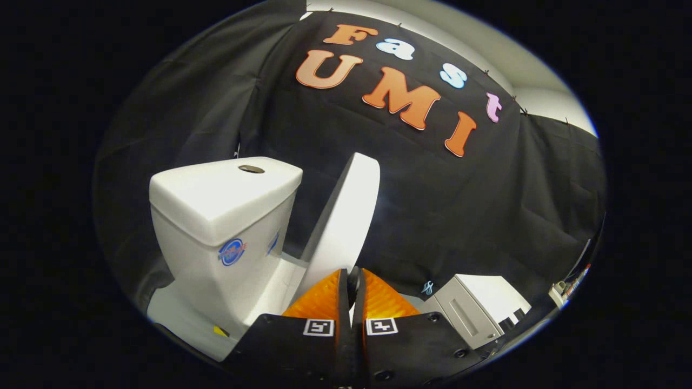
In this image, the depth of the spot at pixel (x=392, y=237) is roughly 1222 mm.
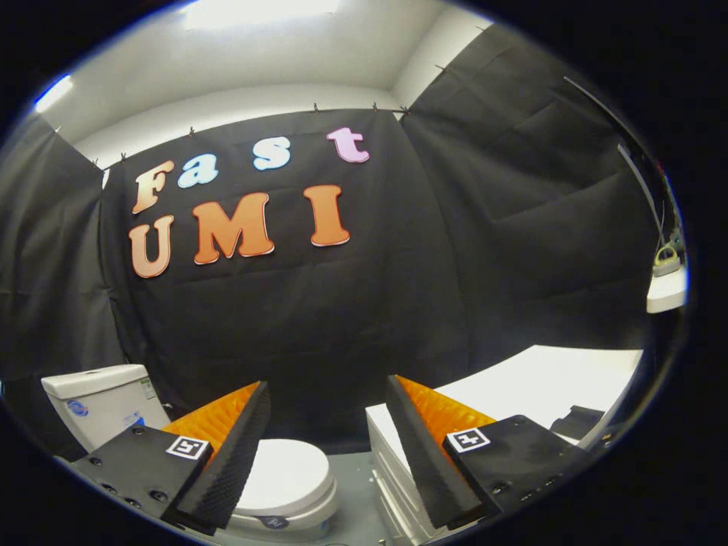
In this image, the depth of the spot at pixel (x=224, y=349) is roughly 1039 mm.
